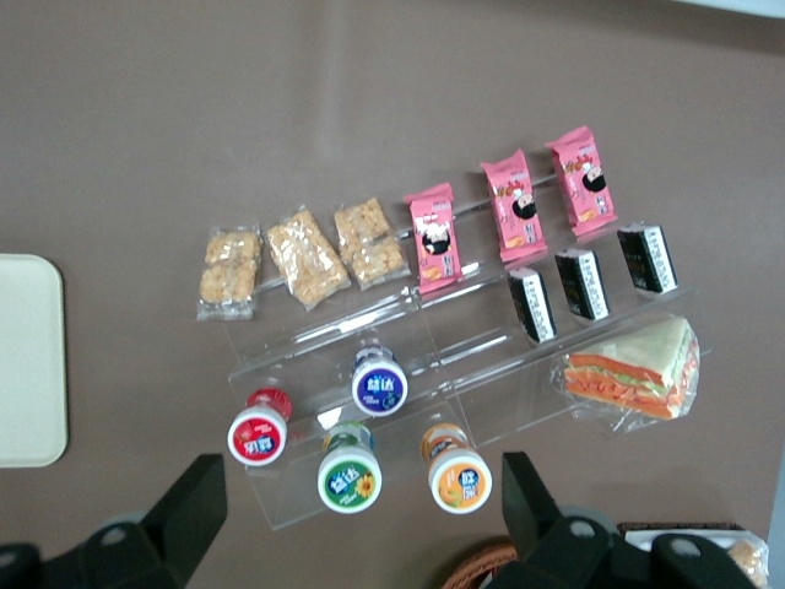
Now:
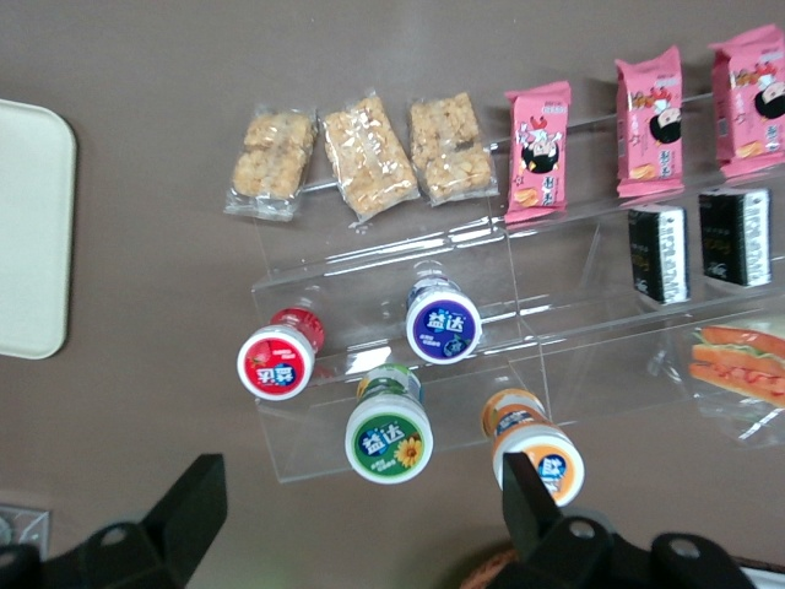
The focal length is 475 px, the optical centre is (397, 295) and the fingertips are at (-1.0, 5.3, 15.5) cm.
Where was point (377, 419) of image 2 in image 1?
[338, 466]
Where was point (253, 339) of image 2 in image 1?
[237, 421]
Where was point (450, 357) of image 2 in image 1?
[388, 409]
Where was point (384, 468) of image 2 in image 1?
[349, 501]
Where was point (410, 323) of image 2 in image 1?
[354, 389]
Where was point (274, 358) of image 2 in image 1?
[255, 433]
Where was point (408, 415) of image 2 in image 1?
[360, 459]
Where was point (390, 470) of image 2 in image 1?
[354, 502]
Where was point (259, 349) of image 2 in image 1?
[243, 428]
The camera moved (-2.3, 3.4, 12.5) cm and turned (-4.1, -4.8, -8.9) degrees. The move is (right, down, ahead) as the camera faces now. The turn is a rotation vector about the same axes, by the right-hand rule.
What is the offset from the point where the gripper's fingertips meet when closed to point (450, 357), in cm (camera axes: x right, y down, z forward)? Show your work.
In image 1: (388, 409)
Lens distortion: small
With the camera's turn undone = (388, 409) rotated by (4.1, 4.8, 8.9) degrees = (413, 374)
Parallax in x = 413 - 450 = -37 px
Pixels from centre = 413 - 397 = 16 px
Depth = (focal length · move right - pixels from centre · move ahead) / parallax = (475 · (-2.3) - 16 · 12.5) / (-37) = (-1092.5 - 200) / (-37) = -1292.5 / (-37) = 34.9 cm
Right of the camera = (x - centre x) · depth / focal length = (450 - 397) · 34.9 / 475 = 3.9 cm
Down from the camera = (y - centre y) · depth / focal length = (357 - 295) · 34.9 / 475 = 4.6 cm
Offset = (right, down, depth) - fingertips = (3.9, 4.6, 34.9) - (-1.0, 5.3, 15.5) = (4.9, -0.7, 19.4) cm
Would the fingertips close on that exact spot? no
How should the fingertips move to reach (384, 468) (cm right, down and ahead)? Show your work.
In image 1: (349, 501)
Lens distortion: small
With the camera's turn undone = (349, 501) rotated by (4.1, 4.8, 8.9) degrees = (362, 454)
Parallax in x = 362 - 384 = -22 px
Pixels from centre = 362 - 397 = -35 px
Depth = (focal length · move right - pixels from centre · move ahead) / parallax = (475 · (-2.3) - (-35) · 12.5) / (-22) = (-1092.5 - (-437.5)) / (-22) = -655 / (-22) = 29.8 cm
Right of the camera = (x - centre x) · depth / focal length = (384 - 397) · 29.8 / 475 = -0.8 cm
Down from the camera = (y - centre y) · depth / focal length = (468 - 295) · 29.8 / 475 = 10.9 cm
Offset = (right, down, depth) - fingertips = (-0.8, 10.9, 29.8) - (-1.0, 5.3, 15.5) = (0.2, 5.6, 14.3) cm
Would the fingertips close on that exact spot? no
